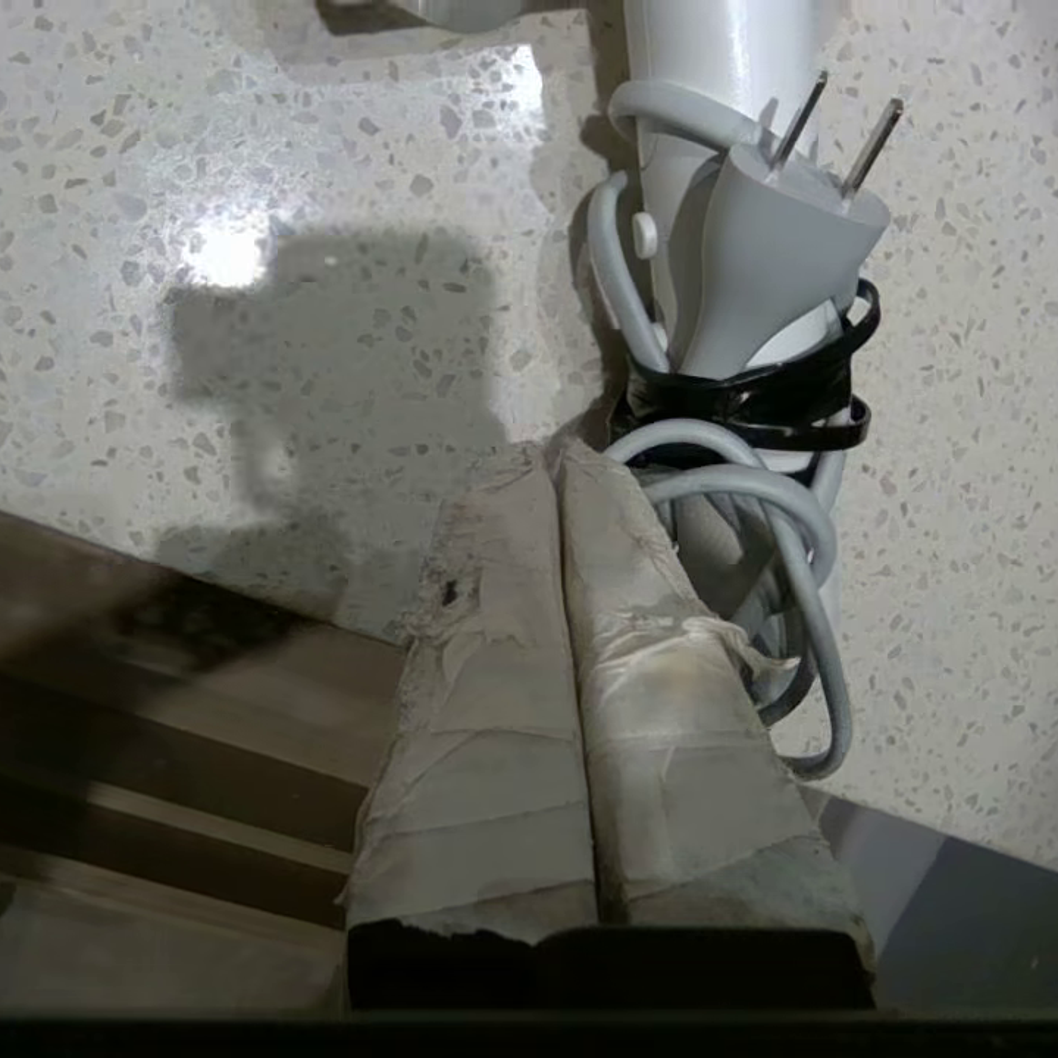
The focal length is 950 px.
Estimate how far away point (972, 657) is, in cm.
26.0
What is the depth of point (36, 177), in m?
0.201
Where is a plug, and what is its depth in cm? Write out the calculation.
Location: (795, 218)
Edges: (708, 209), (865, 259)
Size in pixels = sqrt((865 - 708)^2 + (259 - 209)^2) = 165 px
True size ≈ 3.1 cm
Depth = focal length * true size / size in pixels = 950 * 3.1 / 165 = 17.8 cm
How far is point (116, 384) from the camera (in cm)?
21.2
